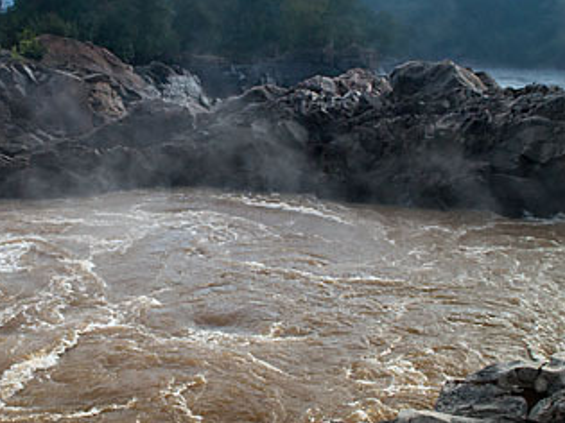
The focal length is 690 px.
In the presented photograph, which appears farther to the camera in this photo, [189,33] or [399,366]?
[189,33]

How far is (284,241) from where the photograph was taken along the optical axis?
11.5m

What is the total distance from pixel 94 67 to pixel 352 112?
11427 mm

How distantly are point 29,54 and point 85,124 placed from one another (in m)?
7.52

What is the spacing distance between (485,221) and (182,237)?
5618mm

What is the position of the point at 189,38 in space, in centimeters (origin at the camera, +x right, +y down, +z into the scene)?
(-576, -1069, 4230)

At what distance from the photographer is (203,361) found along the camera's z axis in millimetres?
6580

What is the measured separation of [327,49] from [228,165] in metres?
27.1

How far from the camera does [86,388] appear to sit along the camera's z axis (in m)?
5.91

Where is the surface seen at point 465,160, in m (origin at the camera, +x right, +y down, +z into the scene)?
(3.62, -1.03, 14.55)

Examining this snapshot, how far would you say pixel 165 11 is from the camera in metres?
35.6

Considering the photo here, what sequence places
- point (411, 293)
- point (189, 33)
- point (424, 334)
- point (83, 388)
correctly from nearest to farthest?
point (83, 388) → point (424, 334) → point (411, 293) → point (189, 33)

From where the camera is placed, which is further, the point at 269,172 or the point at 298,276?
the point at 269,172

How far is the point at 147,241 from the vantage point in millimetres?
11169

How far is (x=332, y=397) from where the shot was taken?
237 inches

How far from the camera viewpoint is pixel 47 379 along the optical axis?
238 inches

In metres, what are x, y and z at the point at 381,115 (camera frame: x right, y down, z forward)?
(2.24, -2.22, 16.45)

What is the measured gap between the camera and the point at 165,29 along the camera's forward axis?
35255 mm

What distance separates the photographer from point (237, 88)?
37083mm

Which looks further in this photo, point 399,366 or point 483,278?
point 483,278

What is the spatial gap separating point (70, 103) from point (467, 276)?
12.2 meters

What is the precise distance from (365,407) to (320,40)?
126 ft

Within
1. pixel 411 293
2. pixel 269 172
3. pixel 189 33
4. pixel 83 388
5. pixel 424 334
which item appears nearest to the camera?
pixel 83 388
